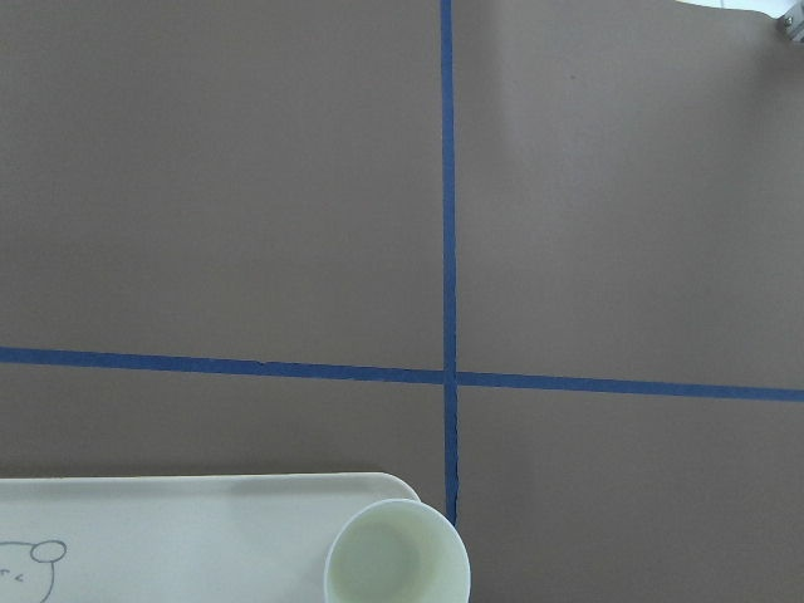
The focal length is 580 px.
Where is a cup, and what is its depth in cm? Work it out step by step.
Position in the image: (397, 553)
Opposite edges: (329, 550), (465, 550)
Apparent size = 465 - 329 = 136 px
Physical size ≈ 8.6 cm
Depth = focal length · physical size / apparent size = 580 · 8.6 / 136 = 36.7 cm
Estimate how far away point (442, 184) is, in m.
0.473
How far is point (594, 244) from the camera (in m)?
0.483
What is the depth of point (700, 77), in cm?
56.5
